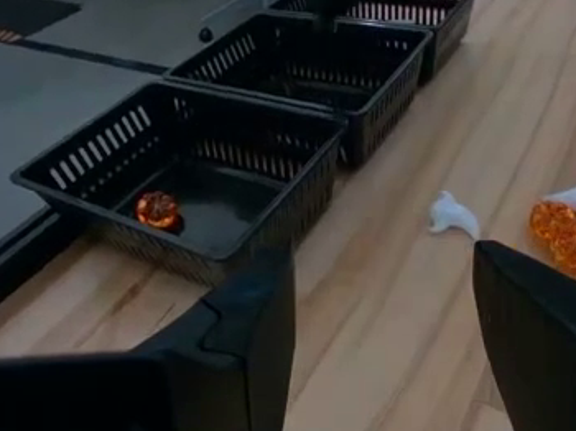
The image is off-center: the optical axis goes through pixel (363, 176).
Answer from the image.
Prompt: What is the position of the white ghost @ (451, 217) relative to the gripper's fingertip point, as x, y, z in cm with camera axes x right, y down, z forward?
Response: (3.8, 0.4, 17.8)

